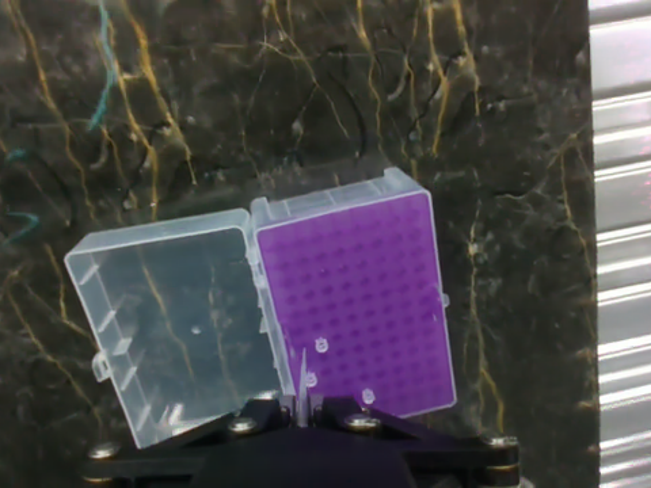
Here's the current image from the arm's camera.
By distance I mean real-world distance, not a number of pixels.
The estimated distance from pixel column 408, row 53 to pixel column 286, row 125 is 6.8 cm.
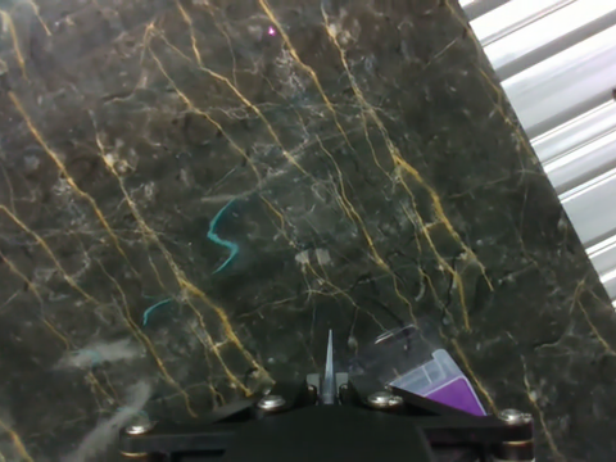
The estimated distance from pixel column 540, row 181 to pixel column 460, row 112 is 6.5 cm.
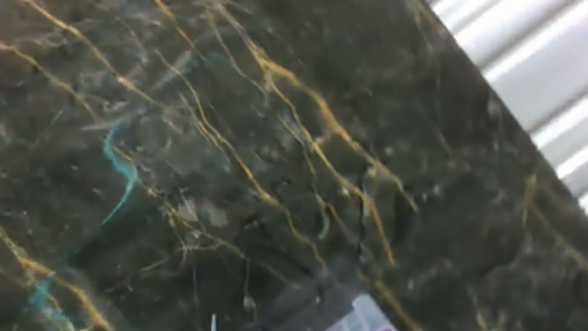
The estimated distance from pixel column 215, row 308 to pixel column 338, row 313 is 6.0 cm.
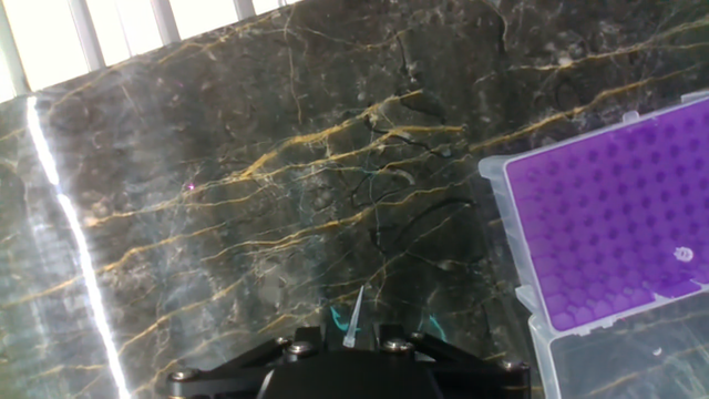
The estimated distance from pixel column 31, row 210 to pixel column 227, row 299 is 10.9 cm.
